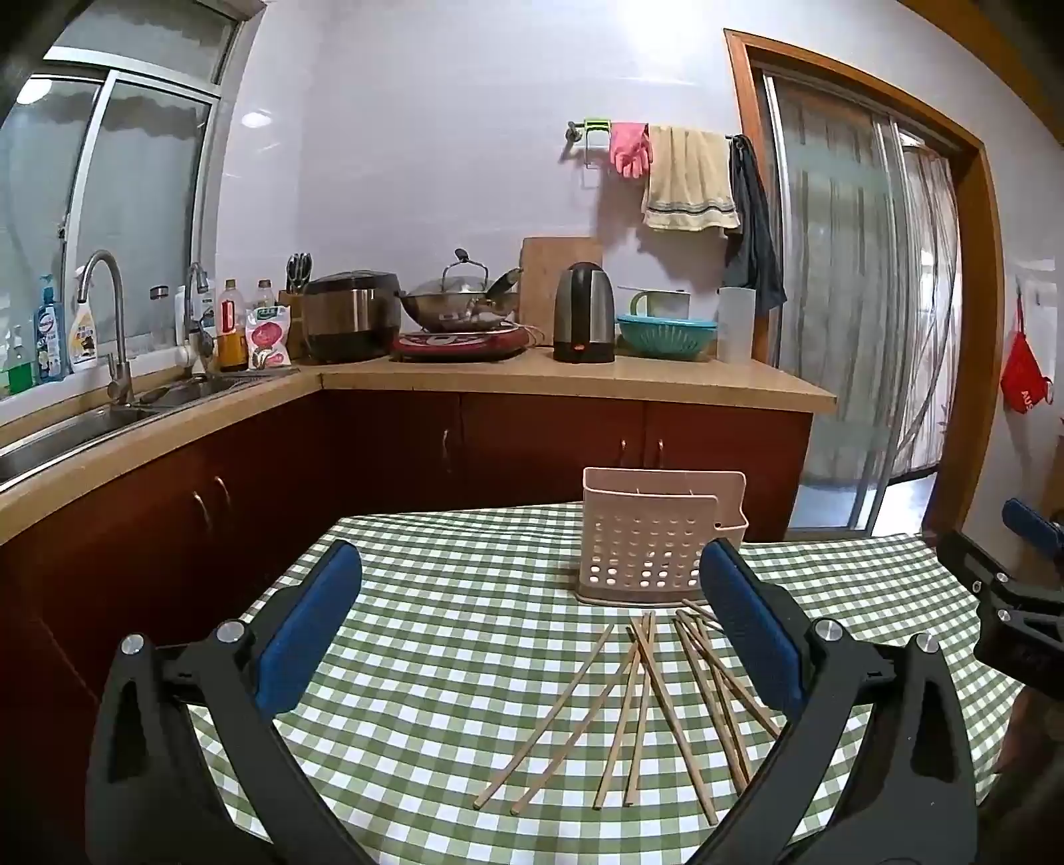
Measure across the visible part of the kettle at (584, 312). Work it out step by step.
True size ≈ 14.0 cm
Endpoints: (554, 312), (614, 312)
Size in pixels = 614 - 554 = 60 px
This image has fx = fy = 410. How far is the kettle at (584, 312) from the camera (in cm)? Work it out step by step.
Distance from the camera = focal length * true size / size in pixels = 410 * 14.0 / 60 = 95.7 cm
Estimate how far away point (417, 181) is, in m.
1.234
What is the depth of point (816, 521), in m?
1.553
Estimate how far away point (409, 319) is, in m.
1.257
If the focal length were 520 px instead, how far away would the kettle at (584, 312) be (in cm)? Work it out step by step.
Distance from the camera = focal length * true size / size in pixels = 520 * 14.0 / 60 = 121.3 cm
